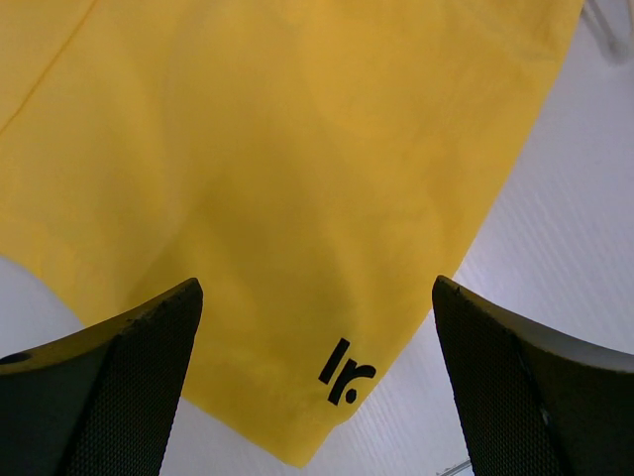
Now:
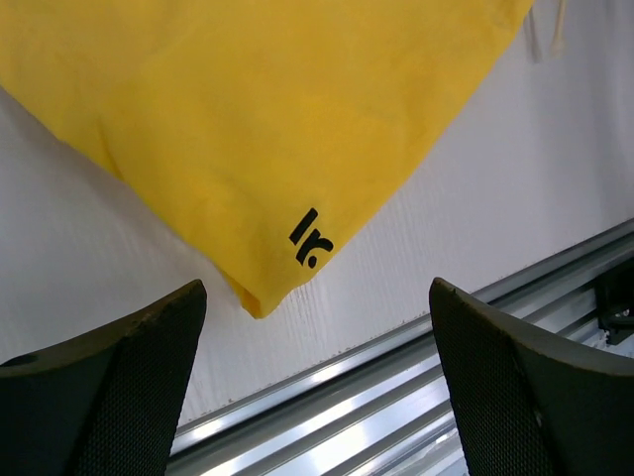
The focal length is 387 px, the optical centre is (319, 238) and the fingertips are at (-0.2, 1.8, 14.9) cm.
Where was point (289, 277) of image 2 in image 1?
[321, 424]
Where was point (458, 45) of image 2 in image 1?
[482, 106]
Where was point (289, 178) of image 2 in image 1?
[313, 315]
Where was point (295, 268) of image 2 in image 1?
[328, 412]
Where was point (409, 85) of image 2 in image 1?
[430, 174]
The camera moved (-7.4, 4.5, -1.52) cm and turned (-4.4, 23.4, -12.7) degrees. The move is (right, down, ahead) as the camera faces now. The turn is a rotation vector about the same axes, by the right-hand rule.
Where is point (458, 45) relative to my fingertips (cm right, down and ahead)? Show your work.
In image 1: (482, 106)
Lens distortion: small
Without the rotation = (482, 106) rotated by (4.4, -23.4, 12.7) degrees = (344, 106)
Disparity in x = 344 - 458 = -114 px
Pixels from centre = 344 - 319 = 25 px
Depth = (focal length × move right - pixels from centre × move ahead) / disparity = (387 × (-7.4) - 25 × (-1.52)) / (-114) = (-2863.8 - (-38)) / (-114) = -2825.8 / (-114) = 24.8 cm
Right of the camera = (x - centre x) × depth / focal length = (458 - 319) × 24.8 / 387 = 8.9 cm
Down from the camera = (y - centre y) × depth / focal length = (45 - 238) × 24.8 / 387 = -12.4 cm
From the fingertips = (right, down, depth) - fingertips = (8.9, -12.4, 24.8) - (-0.2, 1.8, 14.9) = (9.1, -14.2, 9.9) cm
Is that point where the fingertips would close? no
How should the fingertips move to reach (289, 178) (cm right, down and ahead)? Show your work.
In image 1: (313, 315)
Lens distortion: small
Without the rotation = (313, 315) rotated by (4.4, -23.4, 12.7) degrees = (131, 268)
Disparity in x = 131 - 289 = -158 px
Pixels from centre = 131 - 319 = -188 px
Depth = (focal length × move right - pixels from centre × move ahead) / disparity = (387 × (-7.4) - (-188) × (-1.52)) / (-158) = (-2863.8 - 285.76) / (-158) = -3149.56 / (-158) = 19.9 cm
Right of the camera = (x - centre x) × depth / focal length = (289 - 319) × 19.9 / 387 = -1.5 cm
Down from the camera = (y - centre y) × depth / focal length = (178 - 238) × 19.9 / 387 = -3.1 cm
From the fingertips = (right, down, depth) - fingertips = (-1.5, -3.1, 19.9) - (-0.2, 1.8, 14.9) = (-1.3, -4.9, 5.0) cm
Is that point where the fingertips would close? no
